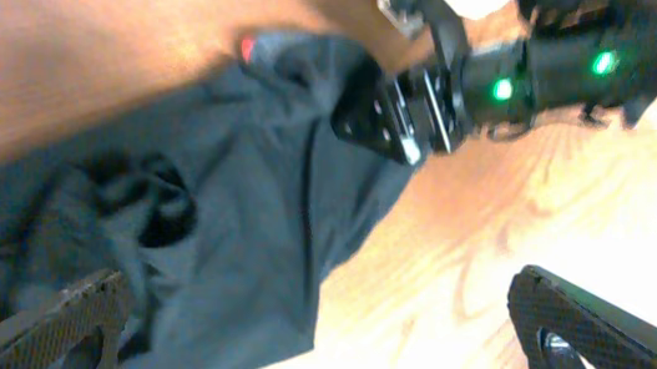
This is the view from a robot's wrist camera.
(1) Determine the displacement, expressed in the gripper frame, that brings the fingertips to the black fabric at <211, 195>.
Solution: Left 8.2 cm, down 9.6 cm, forward 18.6 cm
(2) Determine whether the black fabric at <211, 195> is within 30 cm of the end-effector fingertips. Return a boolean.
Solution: True
